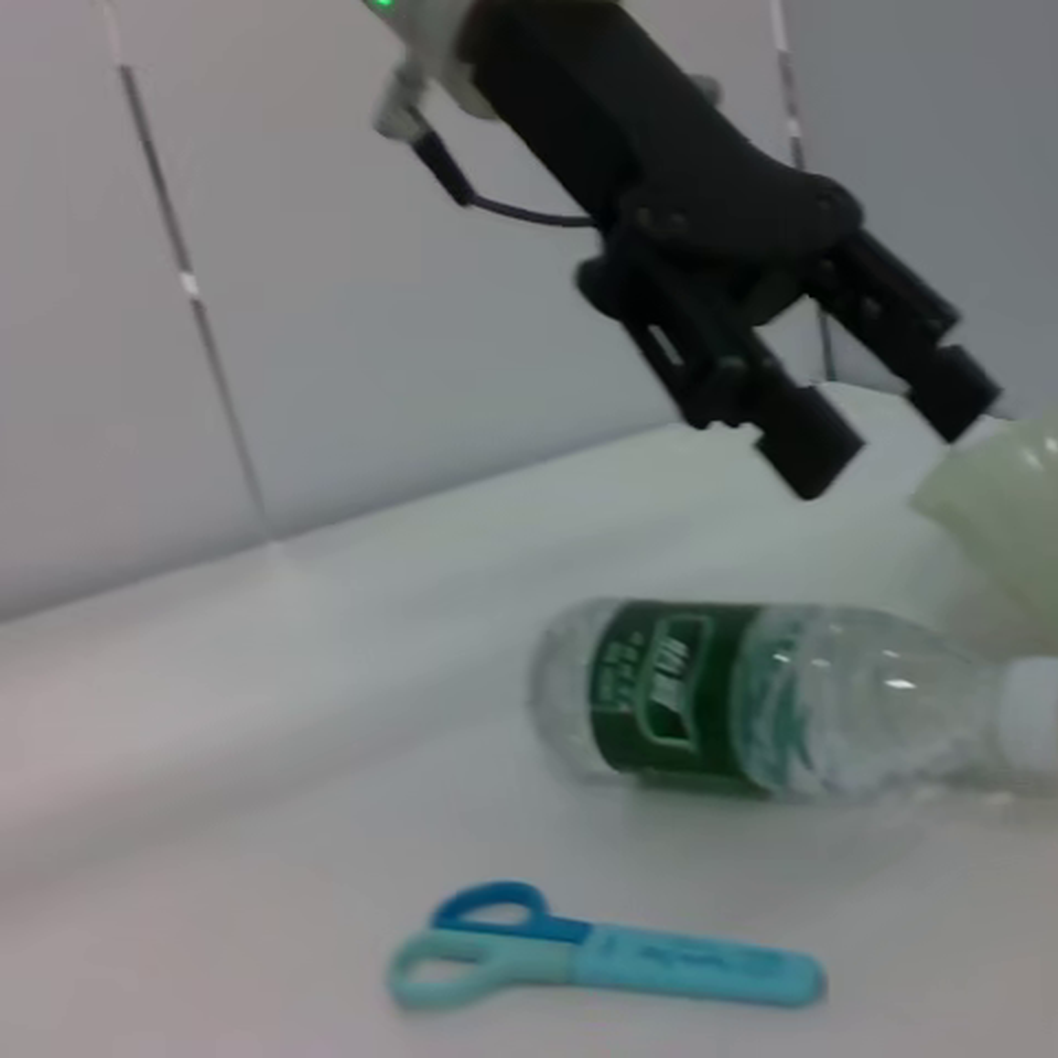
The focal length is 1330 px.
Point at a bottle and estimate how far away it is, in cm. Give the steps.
Position in the image: (807, 704)
Opposite edges: (803, 796), (808, 607)
Apparent size = √((808 − 803)² + (796 − 607)²) = 189 px
True size ≈ 5.9 cm
Distance from the camera = focal length × true size / apparent size = 1330 × 5.9 / 189 = 41.5 cm
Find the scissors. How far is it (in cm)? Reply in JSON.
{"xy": [543, 948], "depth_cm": 36.5}
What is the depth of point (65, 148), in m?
0.75
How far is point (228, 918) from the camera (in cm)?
42.5
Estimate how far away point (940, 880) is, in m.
0.38
